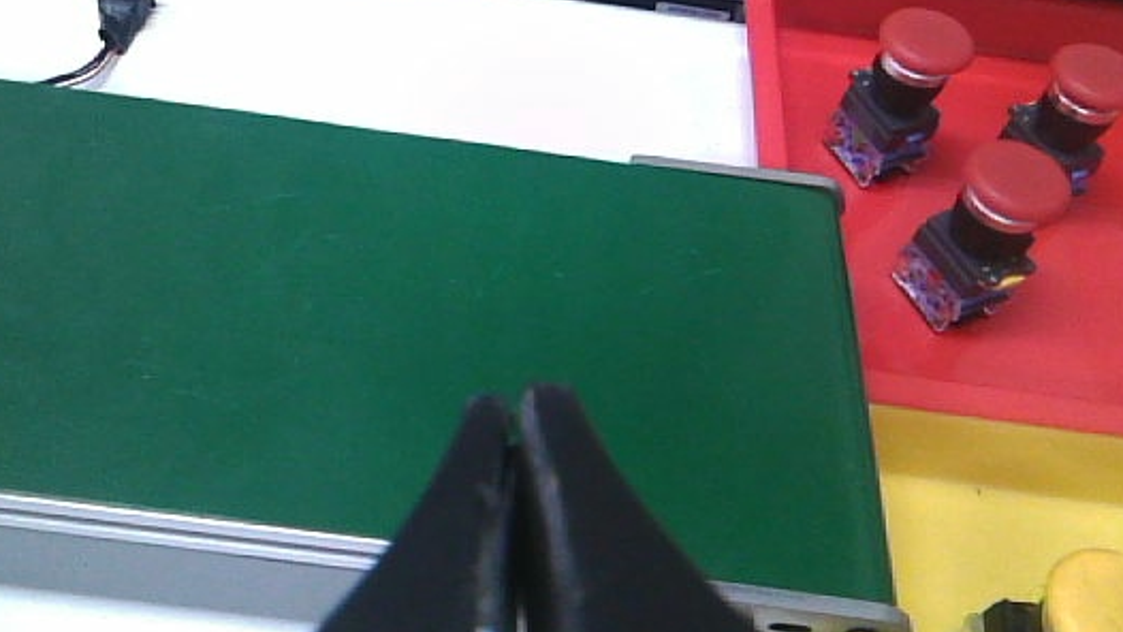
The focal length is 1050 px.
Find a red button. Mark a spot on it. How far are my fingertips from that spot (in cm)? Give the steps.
Where the fingertips would meet: pixel (537, 475), depth ≈ 11.7 cm
Red button: pixel (927, 41), depth ≈ 42.7 cm
Ahead = object depth − fingertip depth = 42.7 − 11.7 = 31.0 cm
Right of the fingertips ≈ 16.5 cm
Down from the fingertips ≈ -9.1 cm
Total distance = √(ahead² + right² + down²) = √(31.0² + 16.5² + (-9.1)²) = 36.3 cm
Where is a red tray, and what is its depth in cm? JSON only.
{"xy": [1094, 351], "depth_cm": 42.6}
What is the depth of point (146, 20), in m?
0.50
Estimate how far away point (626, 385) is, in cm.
32.1
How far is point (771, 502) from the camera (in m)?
0.30
